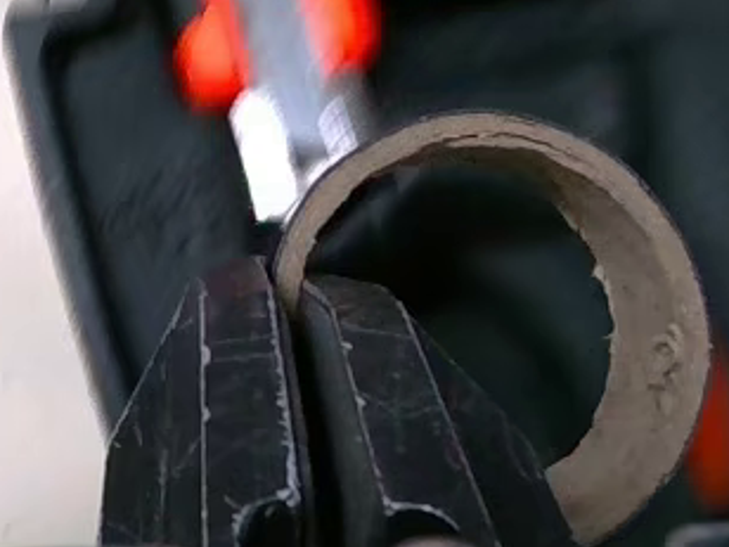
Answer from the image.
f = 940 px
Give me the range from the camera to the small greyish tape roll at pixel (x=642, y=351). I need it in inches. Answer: 4.7 in
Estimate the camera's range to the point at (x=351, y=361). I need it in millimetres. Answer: 80 mm
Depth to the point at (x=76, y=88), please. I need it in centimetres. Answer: 13.3 cm
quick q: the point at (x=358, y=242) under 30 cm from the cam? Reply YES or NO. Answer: YES
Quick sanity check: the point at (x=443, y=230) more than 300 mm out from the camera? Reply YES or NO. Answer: NO
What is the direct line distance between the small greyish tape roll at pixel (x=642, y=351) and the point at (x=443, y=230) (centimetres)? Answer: 3.0 cm
